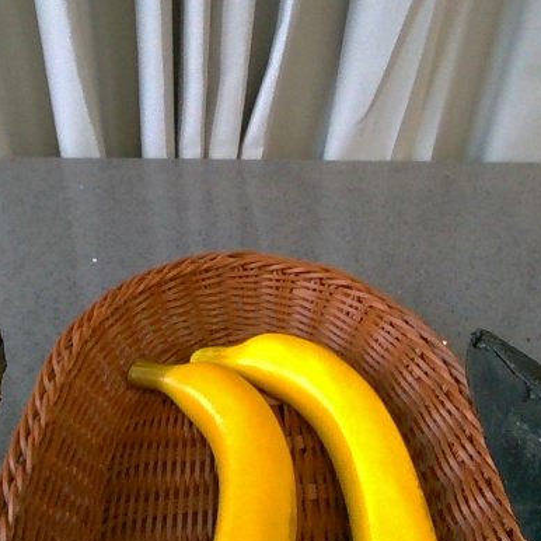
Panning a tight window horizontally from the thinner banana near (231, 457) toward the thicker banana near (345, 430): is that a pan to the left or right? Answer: Right.
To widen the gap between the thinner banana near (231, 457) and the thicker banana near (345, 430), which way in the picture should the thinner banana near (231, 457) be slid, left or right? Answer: Left.
